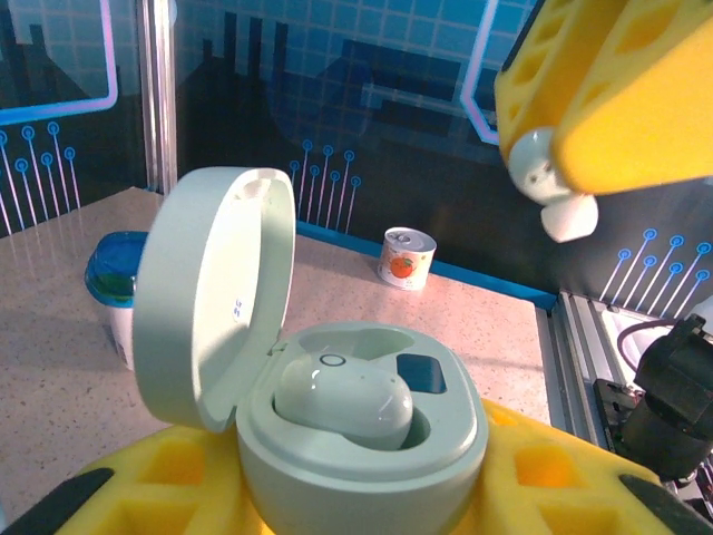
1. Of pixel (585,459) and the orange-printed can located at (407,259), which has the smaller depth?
Pixel (585,459)
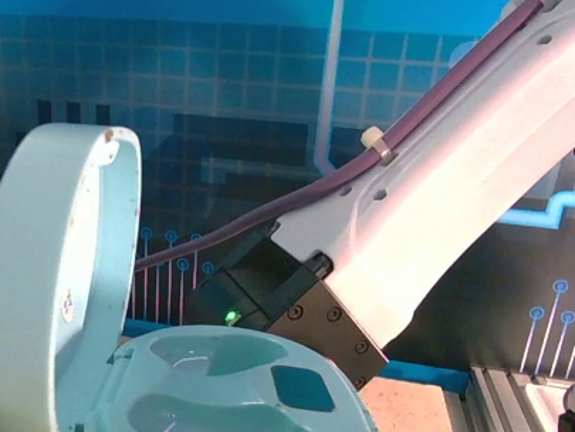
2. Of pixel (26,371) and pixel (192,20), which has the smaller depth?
Pixel (26,371)
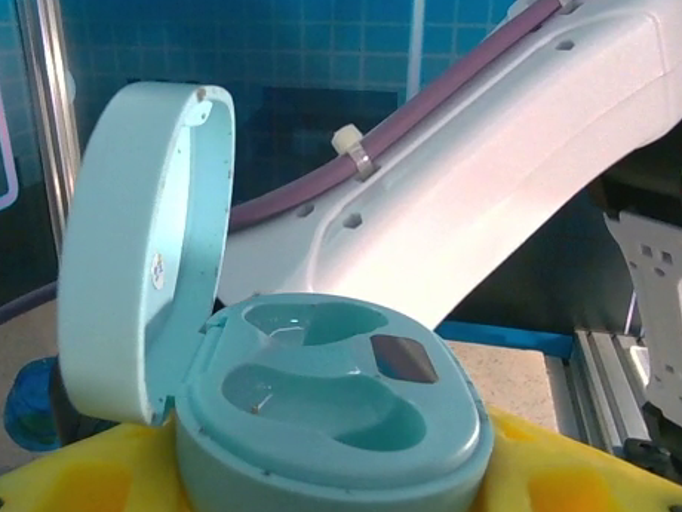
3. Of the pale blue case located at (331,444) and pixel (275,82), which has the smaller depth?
The pale blue case located at (331,444)
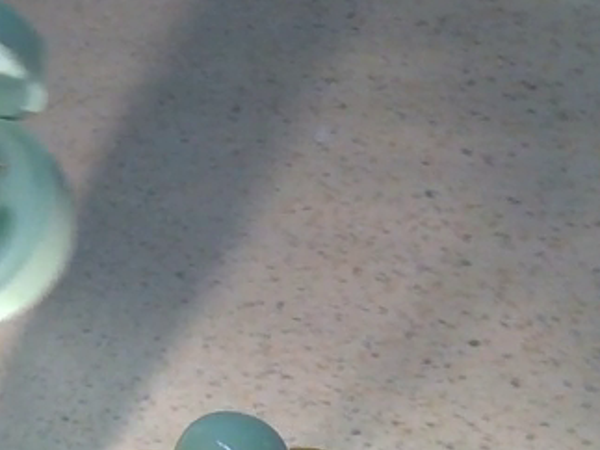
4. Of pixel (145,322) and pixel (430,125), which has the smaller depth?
Pixel (430,125)
